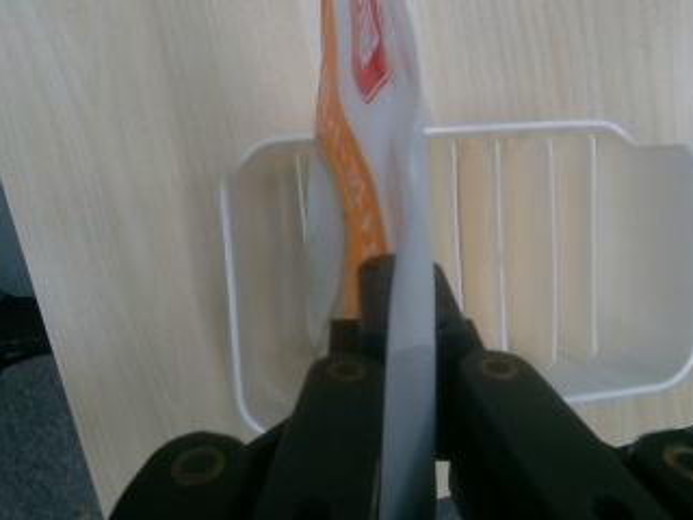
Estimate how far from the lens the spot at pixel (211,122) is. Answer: I'd estimate 28 centimeters.
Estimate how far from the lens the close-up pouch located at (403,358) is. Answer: I'd estimate 8 centimeters.
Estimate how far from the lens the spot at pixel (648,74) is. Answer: I'd estimate 32 centimeters.
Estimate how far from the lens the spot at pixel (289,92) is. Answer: I'd estimate 29 centimeters.
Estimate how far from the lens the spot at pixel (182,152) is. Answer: I'd estimate 28 centimeters.
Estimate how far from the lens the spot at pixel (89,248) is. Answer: I'd estimate 28 centimeters.
